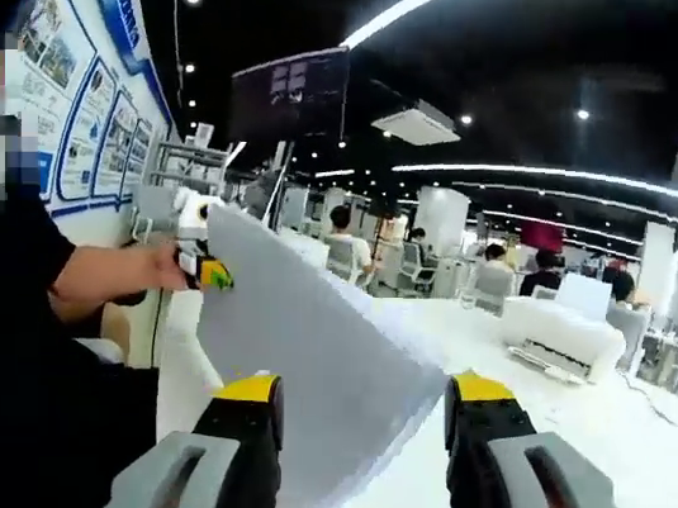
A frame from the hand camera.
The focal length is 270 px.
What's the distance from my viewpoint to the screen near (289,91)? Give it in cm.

around 83.2 cm

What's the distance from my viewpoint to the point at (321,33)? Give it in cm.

around 205.8 cm

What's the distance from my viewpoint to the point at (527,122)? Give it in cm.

around 240.4 cm

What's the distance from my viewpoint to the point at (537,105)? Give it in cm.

around 201.8 cm

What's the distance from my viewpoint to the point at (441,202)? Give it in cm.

around 585.7 cm

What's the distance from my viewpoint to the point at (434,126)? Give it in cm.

around 293.7 cm

